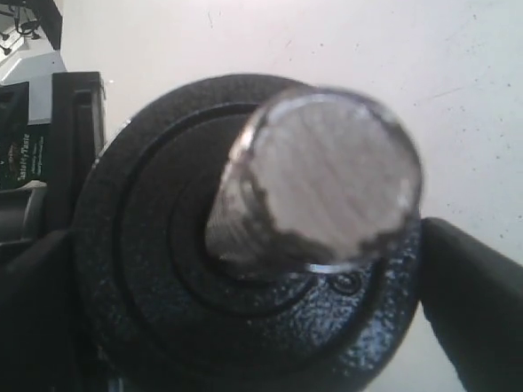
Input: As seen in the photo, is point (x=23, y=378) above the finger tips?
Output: no
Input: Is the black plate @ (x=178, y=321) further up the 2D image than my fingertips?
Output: no
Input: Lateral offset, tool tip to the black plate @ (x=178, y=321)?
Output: left 1.3cm
